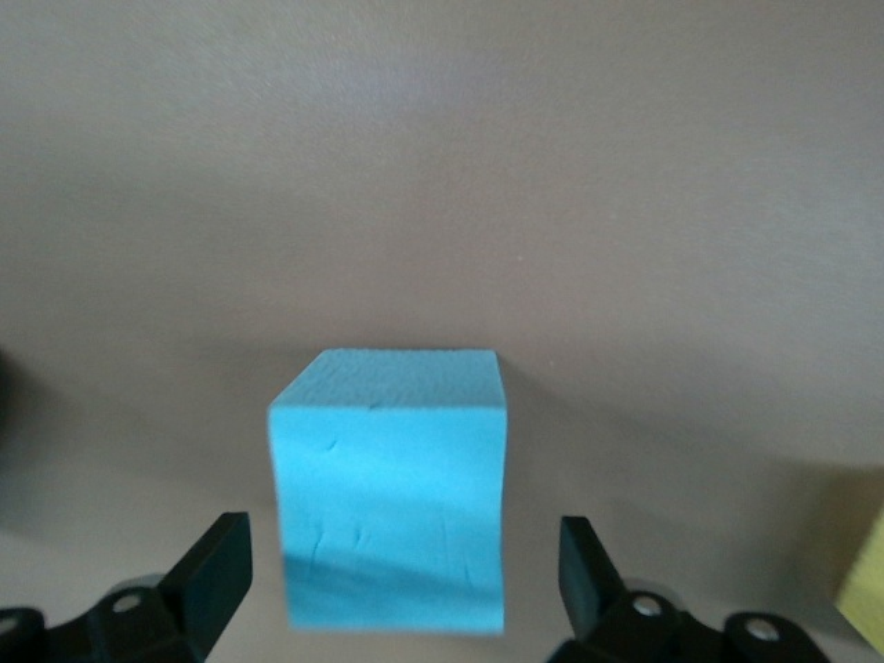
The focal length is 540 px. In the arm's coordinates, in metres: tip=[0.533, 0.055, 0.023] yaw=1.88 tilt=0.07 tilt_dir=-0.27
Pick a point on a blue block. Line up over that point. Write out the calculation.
Blue block: pixel (391, 484)
Where the gripper would land: (410, 528)
Gap right in the picture ≈ -0.001 m
Gap up in the picture ≈ 0.029 m
Picture right, in the arm's axes = (cos(yaw), sin(yaw)) = (cos(1.88), sin(1.88)) = (-0.304, 0.953)
Picture up, in the arm's axes = (-sin(yaw), cos(yaw)) = (-0.953, -0.304)
Move = gap right × picture right + gap up × picture up = -0.001 × (-0.304, 0.953) + 0.029 × (-0.953, -0.304) = (-0.027, -0.010) m
Target = tip + move = (0.533, 0.055) + (-0.027, -0.010) = (0.506, 0.045) m
Length of the move = √((-0.027)² + (-0.010)²) = 0.029 m
Already lined up (within 0.02 m)? 0.029 ≥ 0.02, so no
